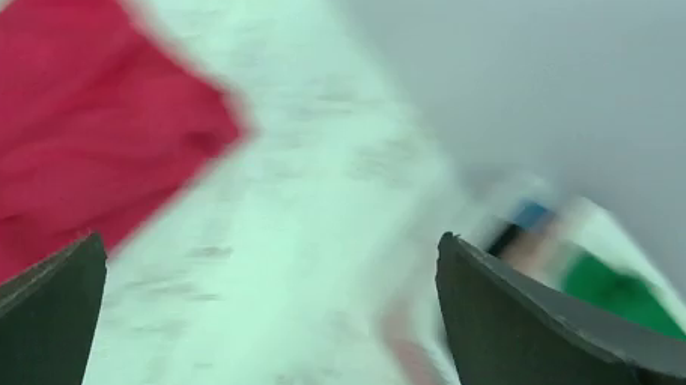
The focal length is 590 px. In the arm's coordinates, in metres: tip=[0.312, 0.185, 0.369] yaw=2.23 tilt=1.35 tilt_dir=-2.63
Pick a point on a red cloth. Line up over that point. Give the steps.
Red cloth: at (53, 128)
Spot straight below the gripper: (10, 377)
Error right in the picture ≈ -0.008 m (measured in the arm's xy plane; from this camera angle, the point appears right of the landing spot)
Error up in the picture ≈ 0.176 m
Picture right, in the arm's axes = (cos(yaw), sin(yaw)) = (cos(2.23), sin(2.23)) = (-0.612, 0.790)
Picture up, in the arm's axes = (-sin(yaw), cos(yaw)) = (-0.790, -0.612)
Move = error right × picture right + error up × picture up = -0.008 × (-0.612, 0.790) + 0.176 × (-0.790, -0.612) = (-0.134, -0.114) m
Target = tip + move = (0.312, 0.185) + (-0.134, -0.114) = (0.178, 0.071) m
Length of the move = √((-0.134)² + (-0.114)²) = 0.176 m
Lined up to begin with (within 0.02 m)? 0.176 ≥ 0.02, so no
